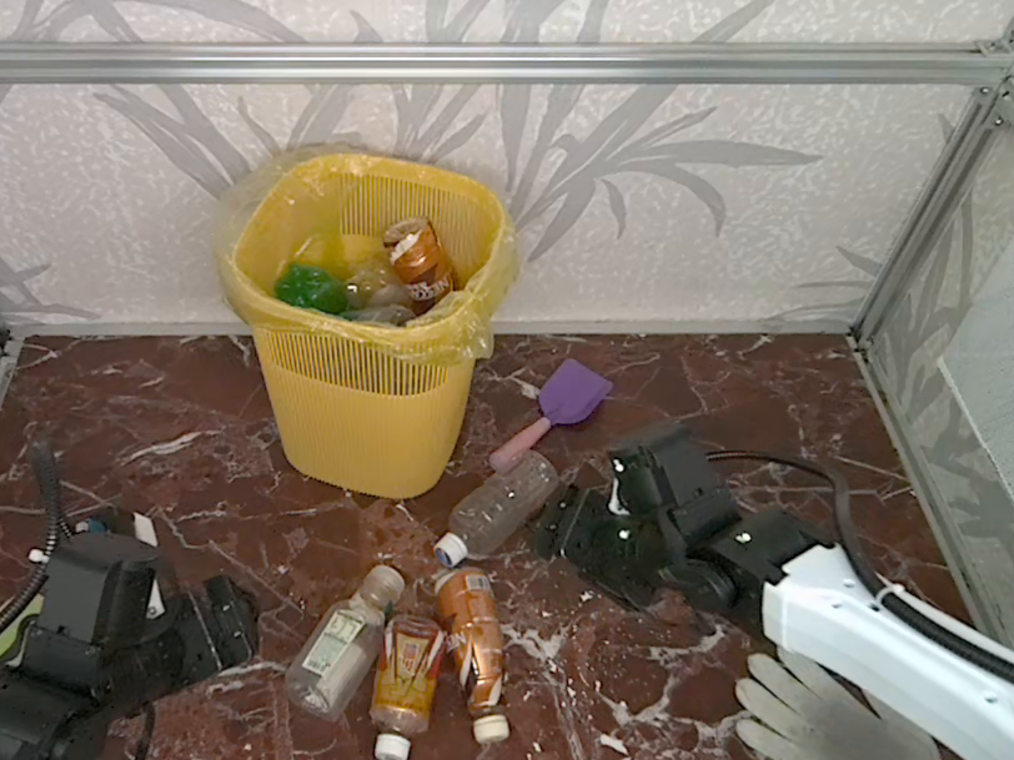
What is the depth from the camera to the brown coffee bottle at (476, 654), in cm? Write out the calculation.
Real span ≈ 16.9 cm
Edges: (462, 566), (489, 743)
Apparent span = √((489 − 462)² + (743 − 566)²) = 179 px
Focal length ≈ 920 px
Distance from the camera = focal length × real span ÷ apparent span = 920 × 16.9 ÷ 179 = 86.9 cm
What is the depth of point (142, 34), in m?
0.965
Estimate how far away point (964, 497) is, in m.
1.096
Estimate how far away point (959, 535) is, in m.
1.096
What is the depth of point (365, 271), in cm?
102.8
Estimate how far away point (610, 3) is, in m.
0.950
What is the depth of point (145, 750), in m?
0.878
